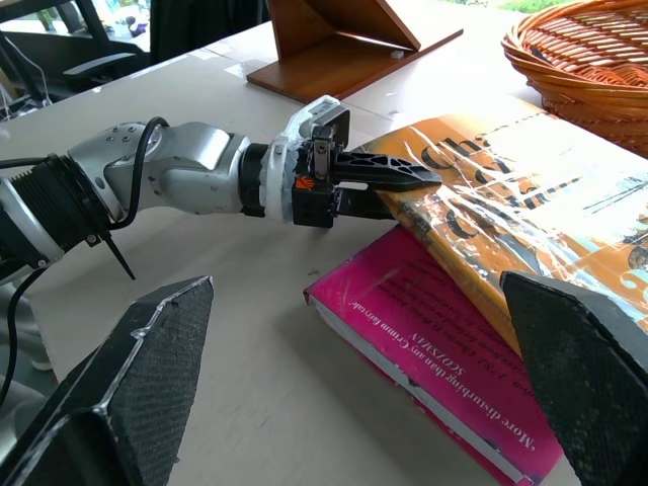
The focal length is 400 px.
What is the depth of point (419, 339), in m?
0.21
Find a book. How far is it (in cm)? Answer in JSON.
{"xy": [390, 301], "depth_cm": 23.5}
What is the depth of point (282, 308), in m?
0.28
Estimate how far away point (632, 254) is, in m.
0.20
